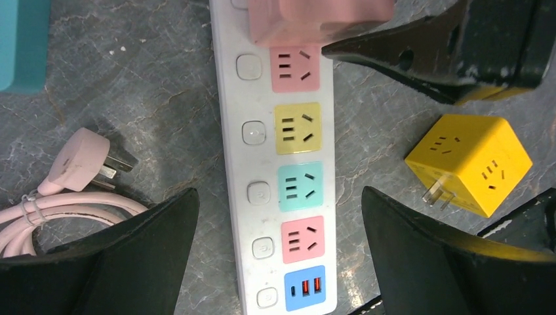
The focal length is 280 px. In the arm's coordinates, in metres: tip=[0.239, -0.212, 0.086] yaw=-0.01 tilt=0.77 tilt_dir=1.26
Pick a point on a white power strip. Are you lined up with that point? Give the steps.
White power strip: at (280, 184)
Spot straight below the gripper: (260, 175)
Error right in the image: about 0.014 m
Error up in the image: about -0.008 m
Image right, in the arm's axes = (cos(yaw), sin(yaw)) = (cos(-0.01), sin(-0.01)) = (1.000, -0.010)
Image up, in the arm's axes = (-sin(yaw), cos(yaw)) = (0.010, 1.000)
Move = error right * image right + error up * image up = 0.014 * (1.000, -0.010) + (-0.008) * (0.010, 1.000) = (0.014, -0.008) m
New position = tip + move = (0.239, -0.212) + (0.014, -0.008) = (0.253, -0.220) m
Distance to move = sqrt(0.014^2 + (-0.008)^2) = 0.016 m
Lined up (within 0.02 m)? 0.016 < 0.02, so yes
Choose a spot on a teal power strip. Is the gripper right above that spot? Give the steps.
Teal power strip: at (27, 33)
Spot straight below the gripper: (260, 175)
Error right in the image: about -0.125 m
Error up in the image: about 0.086 m
Image right, in the arm's axes = (cos(yaw), sin(yaw)) = (cos(-0.01), sin(-0.01)) = (1.000, -0.010)
Image up, in the arm's axes = (-sin(yaw), cos(yaw)) = (0.010, 1.000)
Move = error right * image right + error up * image up = -0.125 * (1.000, -0.010) + 0.086 * (0.010, 1.000) = (-0.124, 0.087) m
New position = tip + move = (0.239, -0.212) + (-0.124, 0.087) = (0.115, -0.125) m
Distance to move = sqrt((-0.124)^2 + 0.087^2) = 0.151 m
Lined up (within 0.02 m)? 0.151 >= 0.02, so no
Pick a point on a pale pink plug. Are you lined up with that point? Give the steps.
Pale pink plug: at (288, 22)
Spot straight below the gripper: (260, 175)
Error right in the image: about 0.002 m
Error up in the image: about 0.081 m
Image right, in the arm's axes = (cos(yaw), sin(yaw)) = (cos(-0.01), sin(-0.01)) = (1.000, -0.010)
Image up, in the arm's axes = (-sin(yaw), cos(yaw)) = (0.010, 1.000)
Move = error right * image right + error up * image up = 0.002 * (1.000, -0.010) + 0.081 * (0.010, 1.000) = (0.003, 0.081) m
New position = tip + move = (0.239, -0.212) + (0.003, 0.081) = (0.242, -0.131) m
Distance to move = sqrt(0.003^2 + 0.081^2) = 0.081 m
Lined up (within 0.02 m)? 0.081 >= 0.02, so no
